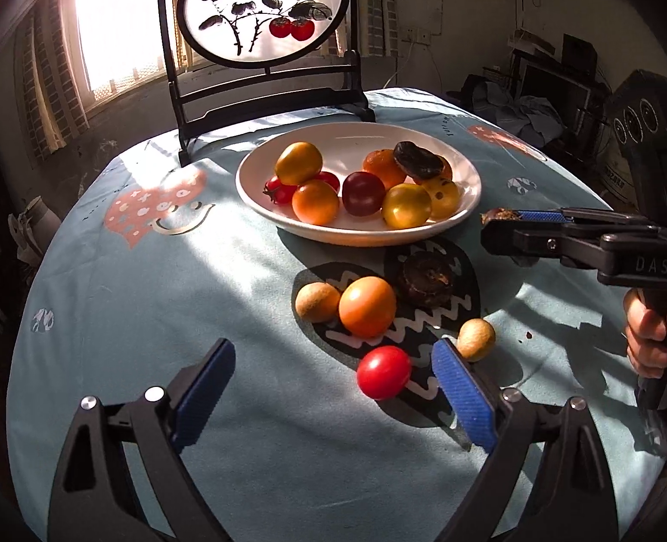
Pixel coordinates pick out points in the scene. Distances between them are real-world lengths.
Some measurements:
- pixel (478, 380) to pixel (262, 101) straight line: 513 millimeters
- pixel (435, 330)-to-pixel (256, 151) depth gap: 116 millimeters
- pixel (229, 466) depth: 109 millimeters
